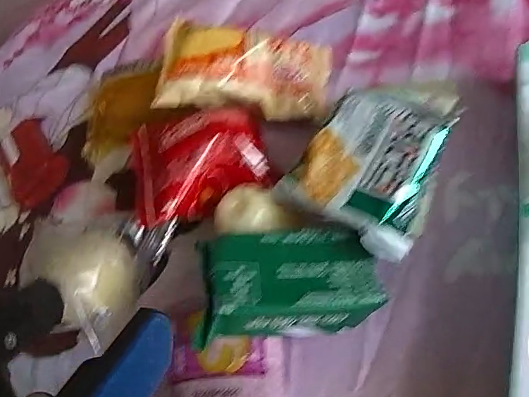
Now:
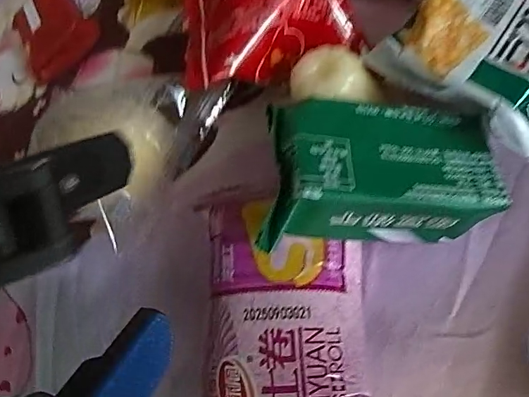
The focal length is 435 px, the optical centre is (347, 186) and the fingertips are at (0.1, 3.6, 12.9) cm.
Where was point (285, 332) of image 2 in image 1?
out of view
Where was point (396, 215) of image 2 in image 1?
[296, 317]
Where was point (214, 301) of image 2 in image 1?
[172, 387]
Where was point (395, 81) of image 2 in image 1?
[293, 211]
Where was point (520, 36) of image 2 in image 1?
[386, 162]
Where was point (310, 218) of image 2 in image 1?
[229, 326]
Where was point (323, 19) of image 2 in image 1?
[236, 164]
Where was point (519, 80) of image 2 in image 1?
[382, 202]
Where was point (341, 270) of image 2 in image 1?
[261, 360]
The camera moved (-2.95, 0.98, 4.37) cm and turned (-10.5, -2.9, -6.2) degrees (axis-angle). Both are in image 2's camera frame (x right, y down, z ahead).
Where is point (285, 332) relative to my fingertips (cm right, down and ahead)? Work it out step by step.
Match in image 1: out of view, so can't triangulate
Estimated depth ≈ 11.5 cm
Right of the camera ≈ -1.7 cm
Down from the camera ≈ 4.1 cm
Offset = (right, down, depth) − fingertips = (-1.7, 4.1, 11.5) − (0.1, 3.6, 12.9) = (-1.8, 0.5, -1.4) cm
Between the fingers? yes
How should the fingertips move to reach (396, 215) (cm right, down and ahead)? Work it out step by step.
Match in image 1: (296, 317)
Lens distortion: small
Corrected for the turn = (296, 317) rotated by (10.5, 2.9, 6.2) degrees = (311, 229)
Shift in x = 311 − 396 = -85 px
Pixels from centre = 311 − 347 = -36 px
Depth = (focal length × move right − pixels from centre × move ahead) / shift = (435 × (-2.95) − (-36) × 4.37) / (-85) = (-1283.25 − (-157.32)) / (-85) = -1125.93 / (-85) = 13.2 cm
Right of the camera = (x − centre x) × depth / focal length = (396 − 347) × 13.2 / 435 = 1.5 cm
Down from the camera = (y − centre y) × depth / focal length = (215 − 186) × 13.2 / 435 = 0.9 cm
Offset = (right, down, depth) − fingertips = (1.5, 0.9, 13.2) − (0.1, 3.6, 12.9) = (1.4, -2.7, 0.3) cm
Between the fingers? no
